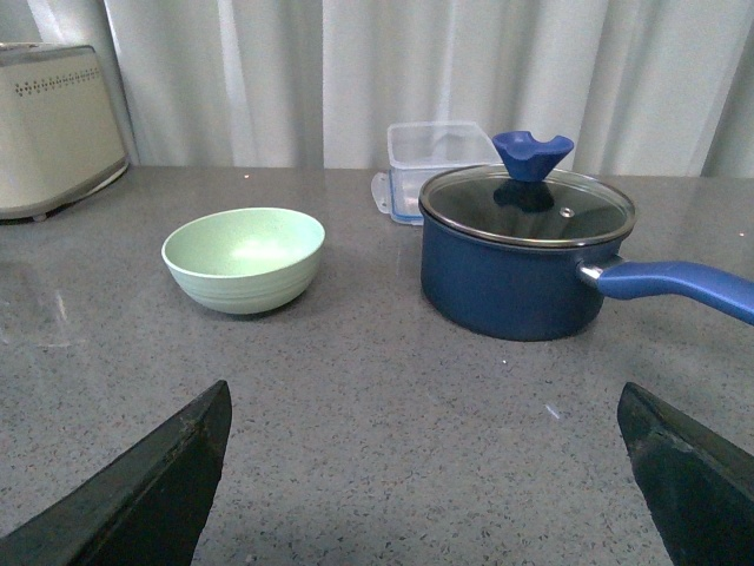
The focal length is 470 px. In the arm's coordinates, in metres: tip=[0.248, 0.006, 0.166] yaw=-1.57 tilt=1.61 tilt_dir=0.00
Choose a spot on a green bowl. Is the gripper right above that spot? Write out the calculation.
Green bowl: at (244, 260)
Going straight down, the gripper lands: below the picture
Offset right in the picture ≈ -0.141 m
Offset up in the picture ≈ 0.334 m
Picture right, in the arm's axes = (cos(yaw), sin(yaw)) = (cos(-1.57), sin(-1.57)) = (0.001, -1.000)
Picture up, in the arm's axes = (-sin(yaw), cos(yaw)) = (1.000, 0.001)
Move = offset right × picture right + offset up × picture up = -0.141 × (0.001, -1.000) + 0.334 × (1.000, 0.001) = (0.334, 0.141) m
Goal = tip + move = (0.248, 0.006) + (0.334, 0.141) = (0.582, 0.147) m
Length of the move = √(0.334² + 0.141²) = 0.363 m
Lined up (within 0.02 m)? 0.363 ≥ 0.02, so no
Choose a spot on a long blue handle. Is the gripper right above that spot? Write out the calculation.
Long blue handle: at (723, 291)
Going straight down, the gripper lands: below the picture
Offset right in the picture ≈ 0.176 m
Offset up in the picture ≈ 0.143 m
Picture right, in the arm's axes = (cos(yaw), sin(yaw)) = (cos(-1.57), sin(-1.57)) = (0.001, -1.000)
Picture up, in the arm's axes = (-sin(yaw), cos(yaw)) = (1.000, 0.001)
Move = offset right × picture right + offset up × picture up = 0.176 × (0.001, -1.000) + 0.143 × (1.000, 0.001) = (0.143, -0.176) m
Goal = tip + move = (0.248, 0.006) + (0.143, -0.176) = (0.391, -0.170) m
Length of the move = √(0.143² + (-0.176)²) = 0.227 m
Lined up (within 0.02 m)? 0.227 ≥ 0.02, so no
